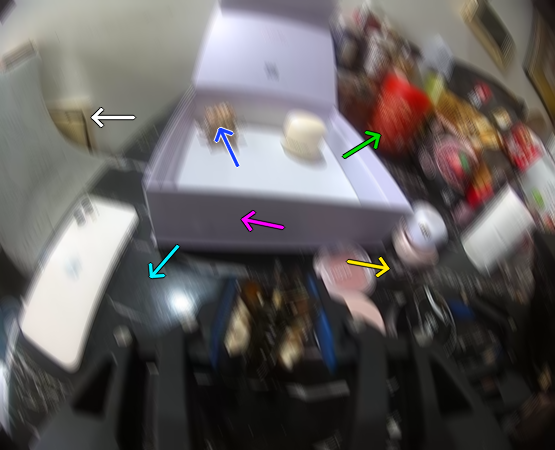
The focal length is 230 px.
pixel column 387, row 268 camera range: 210 mm
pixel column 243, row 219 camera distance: 159 mm
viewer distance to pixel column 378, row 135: 393 mm
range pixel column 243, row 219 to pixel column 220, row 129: 157 mm
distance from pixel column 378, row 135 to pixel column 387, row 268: 302 mm
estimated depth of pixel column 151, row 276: 146 mm
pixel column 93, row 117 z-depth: 528 mm
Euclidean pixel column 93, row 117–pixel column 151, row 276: 797 mm
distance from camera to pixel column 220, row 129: 255 mm
